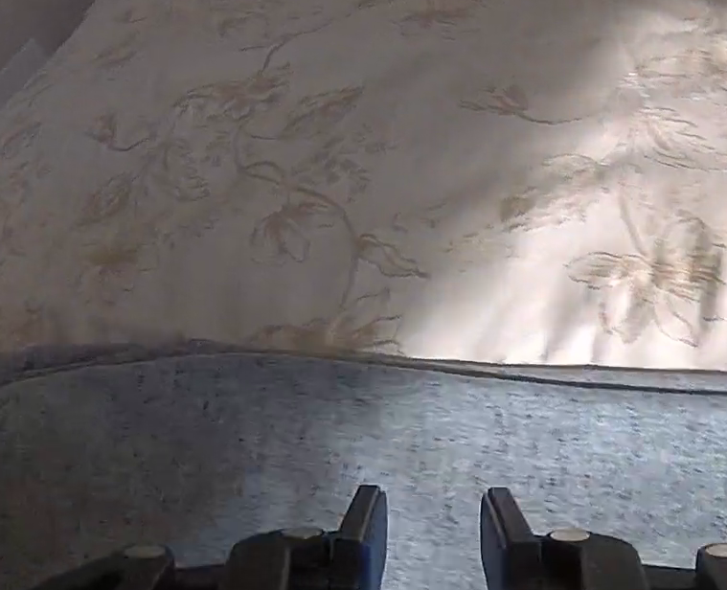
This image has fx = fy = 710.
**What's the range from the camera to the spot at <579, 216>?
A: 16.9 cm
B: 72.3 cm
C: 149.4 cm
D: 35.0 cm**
D

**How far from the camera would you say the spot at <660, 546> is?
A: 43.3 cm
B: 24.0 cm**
B

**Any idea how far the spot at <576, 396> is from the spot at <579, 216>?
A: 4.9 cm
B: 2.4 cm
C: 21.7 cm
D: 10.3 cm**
D

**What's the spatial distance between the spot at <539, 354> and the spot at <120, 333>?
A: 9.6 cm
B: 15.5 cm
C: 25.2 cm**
C

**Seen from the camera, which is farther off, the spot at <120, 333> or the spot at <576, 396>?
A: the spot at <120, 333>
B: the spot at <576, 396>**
A

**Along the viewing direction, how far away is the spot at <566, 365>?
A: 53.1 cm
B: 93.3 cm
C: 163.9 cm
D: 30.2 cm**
D

